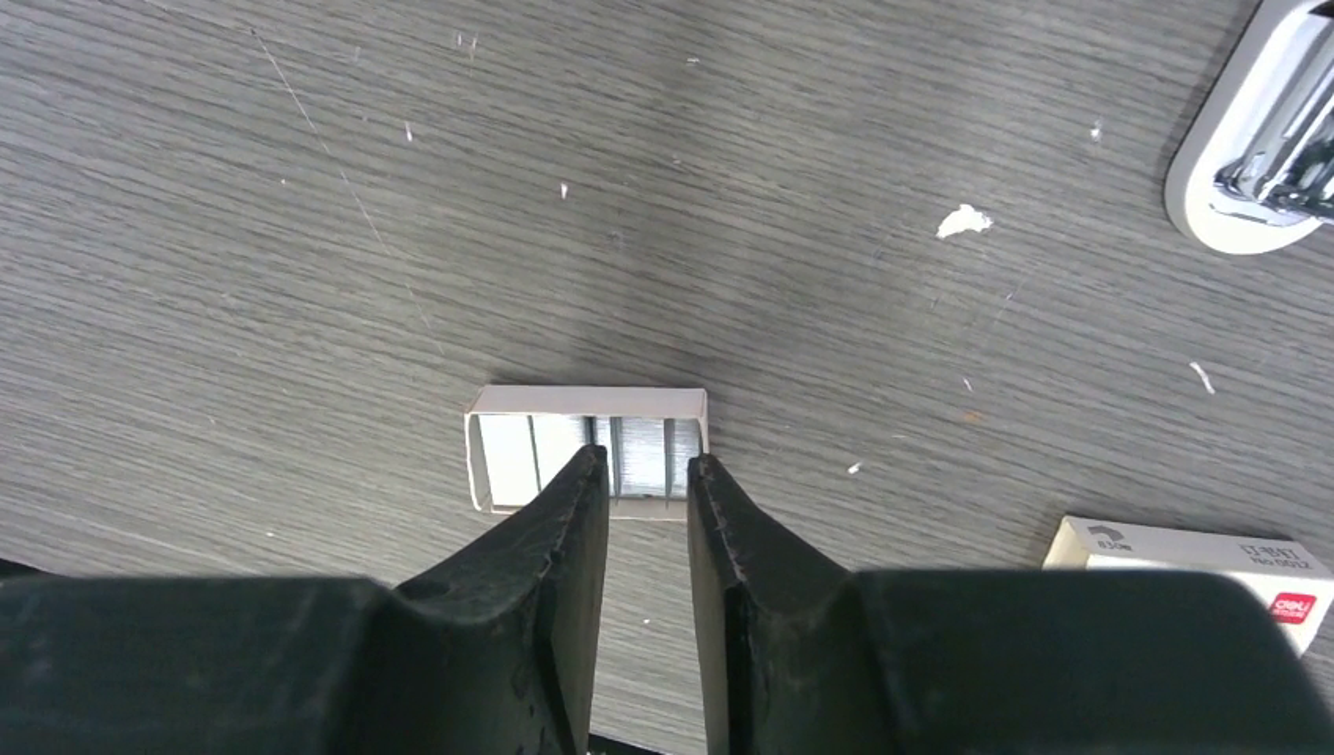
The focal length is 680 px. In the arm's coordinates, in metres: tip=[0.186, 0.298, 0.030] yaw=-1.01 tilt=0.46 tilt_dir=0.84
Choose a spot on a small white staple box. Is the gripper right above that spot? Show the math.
Small white staple box: pixel (1276, 570)
Spot straight below the gripper: (651, 445)
Offset right in the image ≈ 0.142 m
Offset up in the image ≈ -0.022 m
Image right, in the arm's axes = (cos(yaw), sin(yaw)) = (cos(-1.01), sin(-1.01)) = (0.532, -0.847)
Image up, in the arm's axes = (-sin(yaw), cos(yaw)) = (0.847, 0.532)
Move = offset right · image right + offset up · image up = 0.142 · (0.532, -0.847) + (-0.022) · (0.847, 0.532) = (0.057, -0.132) m
Target = tip + move = (0.186, 0.298) + (0.057, -0.132) = (0.243, 0.166) m
Distance to move = √(0.057² + (-0.132)²) = 0.144 m
Lined up (within 0.02 m)? 0.144 ≥ 0.02, so no
